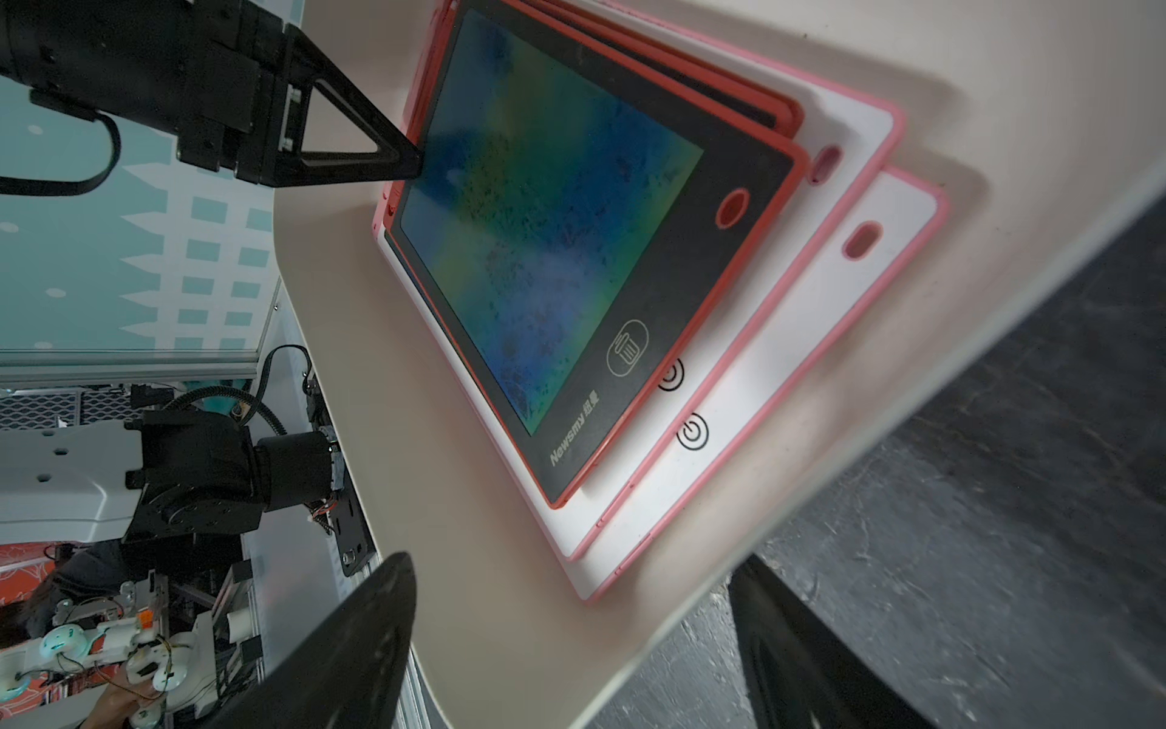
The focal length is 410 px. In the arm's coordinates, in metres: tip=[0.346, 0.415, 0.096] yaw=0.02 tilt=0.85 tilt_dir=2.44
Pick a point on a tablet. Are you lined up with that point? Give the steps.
Tablet: pixel (585, 214)
Spot straight below the gripper: (681, 525)
Error right in the image ≈ -0.037 m
Error up in the image ≈ 0.106 m
Image right, in the arm's axes = (cos(yaw), sin(yaw)) = (cos(0.02), sin(0.02)) = (1.000, 0.020)
Image up, in the arm's axes = (-sin(yaw), cos(yaw)) = (-0.020, 1.000)
Move = error right × image right + error up × image up = -0.037 × (1.000, 0.020) + 0.106 × (-0.020, 1.000) = (-0.039, 0.105) m
New position = tip + move = (0.346, 0.415) + (-0.039, 0.105) = (0.307, 0.520) m
Length of the move = √((-0.039)² + 0.105²) = 0.112 m
Lined up (within 0.02 m)? 0.112 ≥ 0.02, so no
